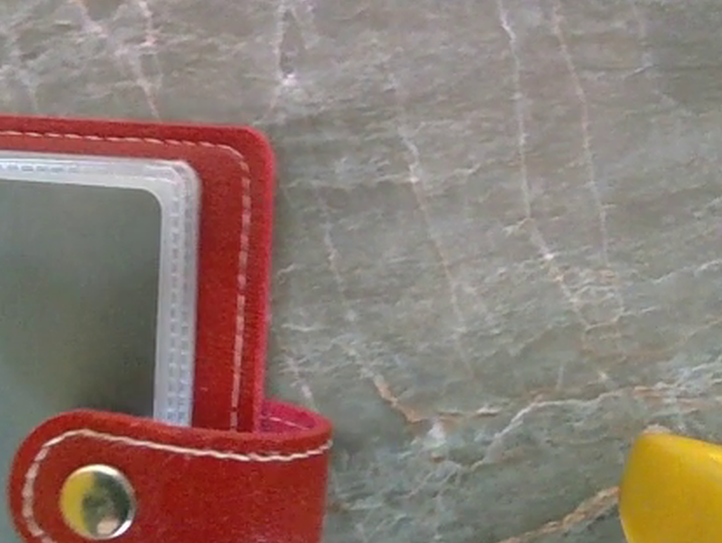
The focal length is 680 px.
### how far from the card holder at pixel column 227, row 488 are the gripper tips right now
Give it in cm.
roughly 0.8 centimeters

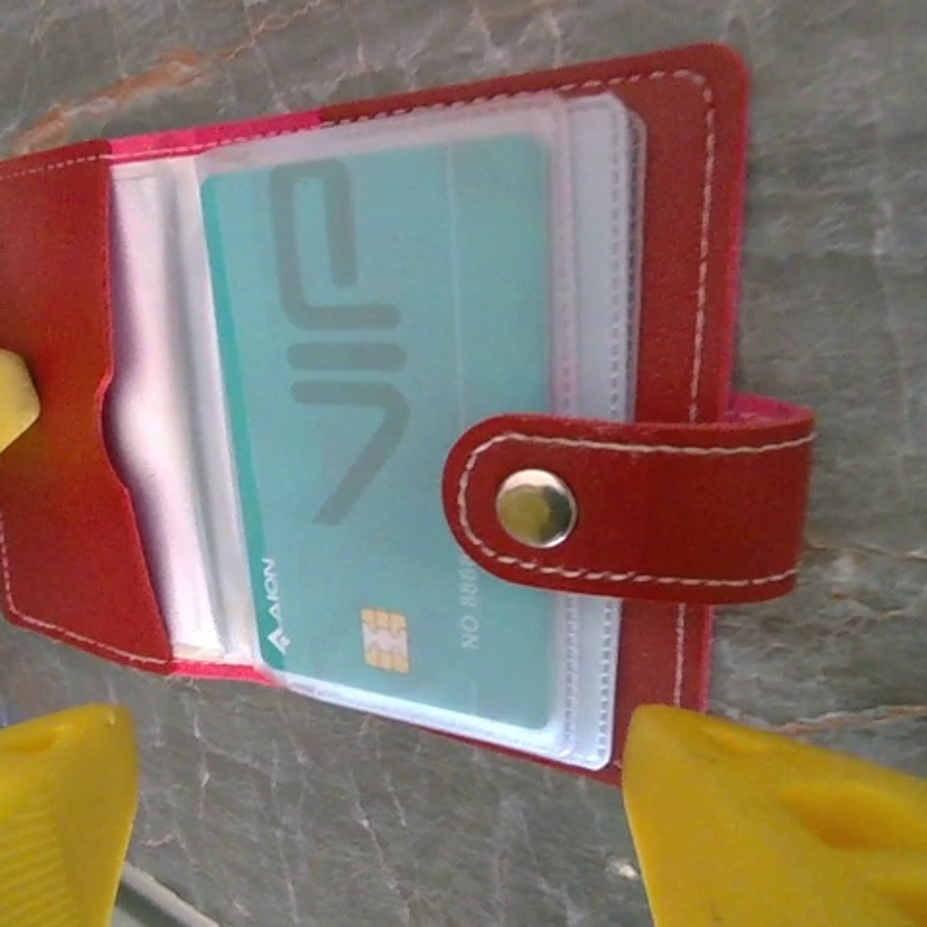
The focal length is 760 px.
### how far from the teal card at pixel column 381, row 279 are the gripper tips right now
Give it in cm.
roughly 6.2 centimeters

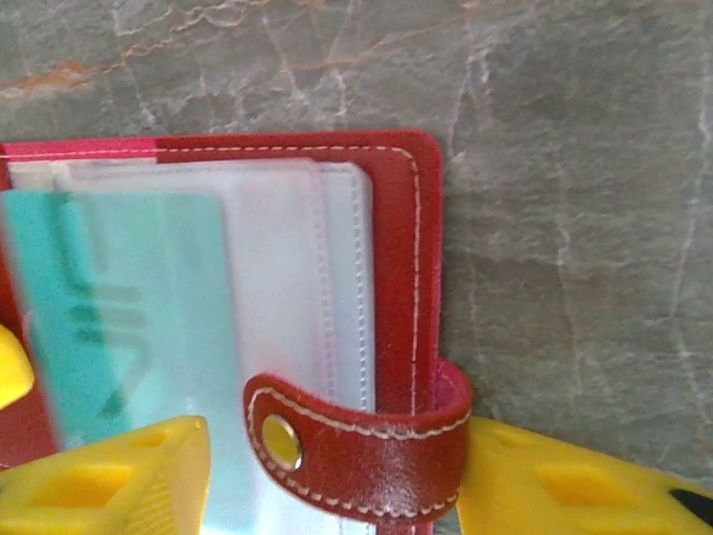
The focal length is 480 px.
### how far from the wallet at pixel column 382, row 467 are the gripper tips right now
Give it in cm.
roughly 2.3 centimeters

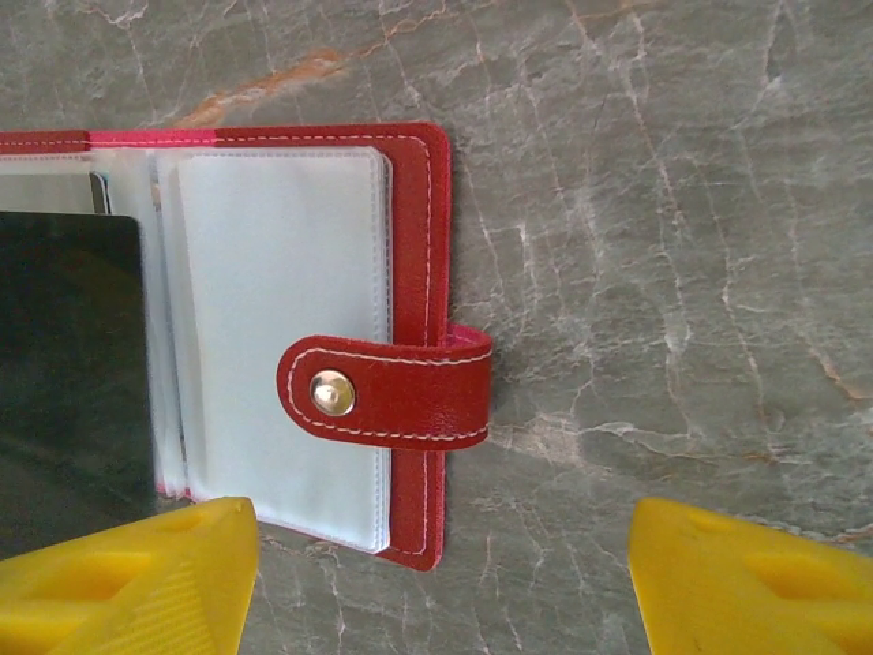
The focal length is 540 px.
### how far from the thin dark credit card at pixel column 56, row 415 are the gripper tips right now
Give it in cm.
roughly 10.0 centimeters

